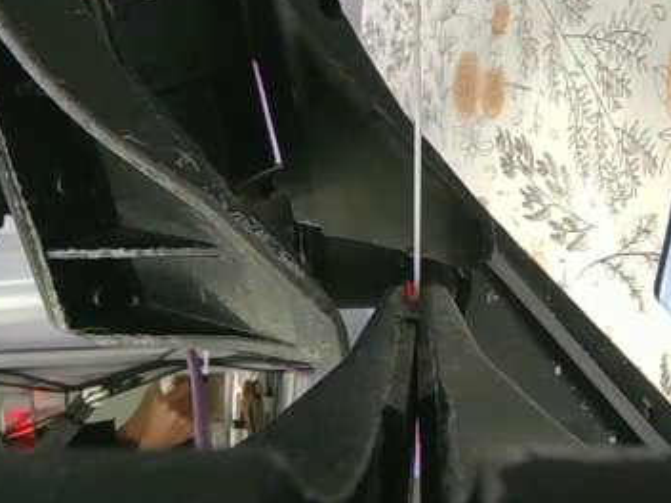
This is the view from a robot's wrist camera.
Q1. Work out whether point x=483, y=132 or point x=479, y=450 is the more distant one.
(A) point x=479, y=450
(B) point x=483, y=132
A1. (B)

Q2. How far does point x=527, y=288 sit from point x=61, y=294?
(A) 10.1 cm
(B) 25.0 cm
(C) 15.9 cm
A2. (B)

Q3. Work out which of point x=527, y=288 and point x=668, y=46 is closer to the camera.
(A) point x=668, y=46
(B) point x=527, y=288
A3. (A)

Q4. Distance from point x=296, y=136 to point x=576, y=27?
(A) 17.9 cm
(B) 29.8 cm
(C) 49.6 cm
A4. (A)

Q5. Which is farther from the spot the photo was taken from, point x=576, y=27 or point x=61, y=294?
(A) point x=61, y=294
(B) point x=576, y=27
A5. (B)

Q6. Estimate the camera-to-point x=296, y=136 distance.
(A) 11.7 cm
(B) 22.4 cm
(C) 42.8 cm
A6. (B)

